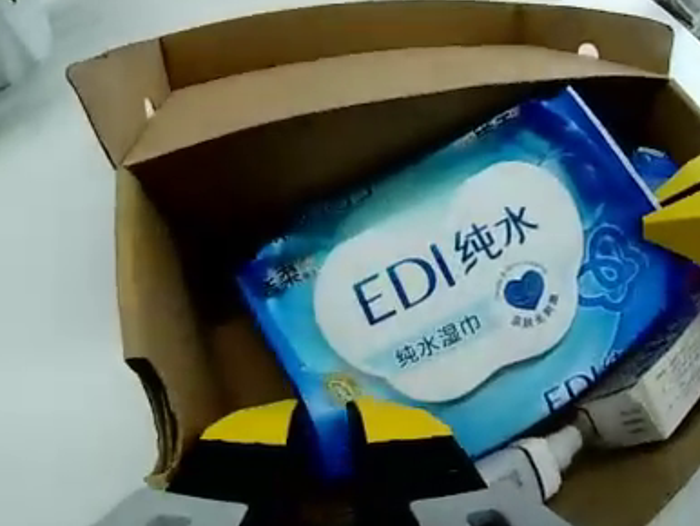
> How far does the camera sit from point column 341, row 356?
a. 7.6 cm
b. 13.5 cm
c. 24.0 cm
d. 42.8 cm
b
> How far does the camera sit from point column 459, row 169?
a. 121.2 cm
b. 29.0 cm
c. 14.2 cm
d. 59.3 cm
c
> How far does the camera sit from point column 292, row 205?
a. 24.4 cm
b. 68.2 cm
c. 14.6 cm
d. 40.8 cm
c
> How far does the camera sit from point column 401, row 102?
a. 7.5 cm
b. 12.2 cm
b
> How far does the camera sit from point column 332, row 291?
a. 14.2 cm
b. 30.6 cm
a
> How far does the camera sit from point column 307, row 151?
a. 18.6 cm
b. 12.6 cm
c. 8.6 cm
b
